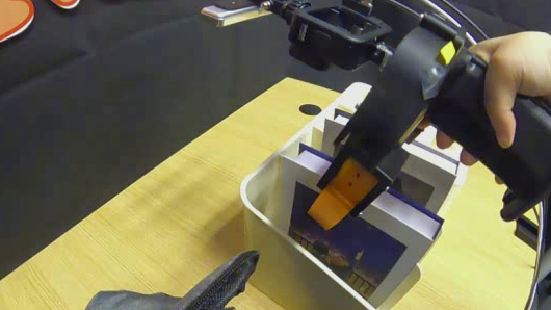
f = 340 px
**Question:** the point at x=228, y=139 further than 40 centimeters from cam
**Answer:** Yes.

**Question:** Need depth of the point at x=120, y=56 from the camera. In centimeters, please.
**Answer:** About 43.1 centimeters.

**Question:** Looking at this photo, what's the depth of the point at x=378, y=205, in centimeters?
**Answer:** About 28.2 centimeters.

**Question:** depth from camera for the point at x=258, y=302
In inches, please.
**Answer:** About 17.2 inches.

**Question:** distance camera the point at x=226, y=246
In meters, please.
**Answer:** About 0.506 meters.

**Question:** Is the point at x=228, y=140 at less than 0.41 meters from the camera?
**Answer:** No.

